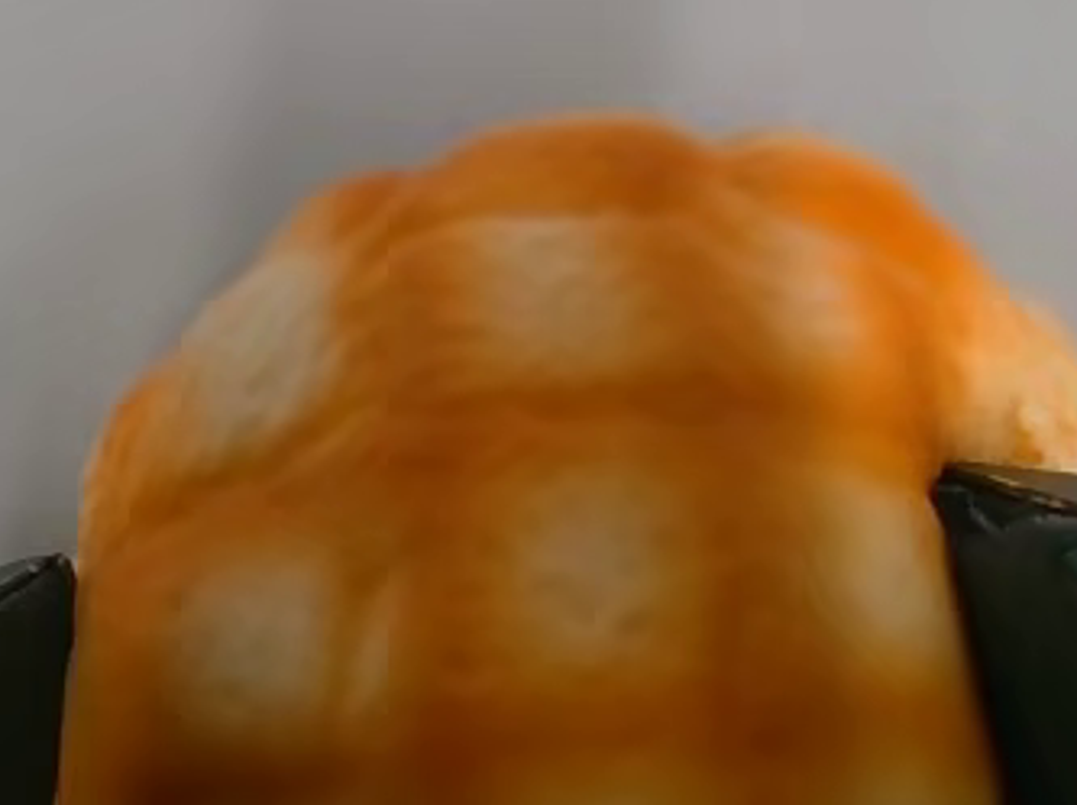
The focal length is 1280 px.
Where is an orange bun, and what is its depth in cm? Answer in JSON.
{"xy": [567, 686], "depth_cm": 7.7}
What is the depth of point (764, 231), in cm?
9.3
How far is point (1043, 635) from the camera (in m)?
0.077
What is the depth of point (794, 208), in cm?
9.6
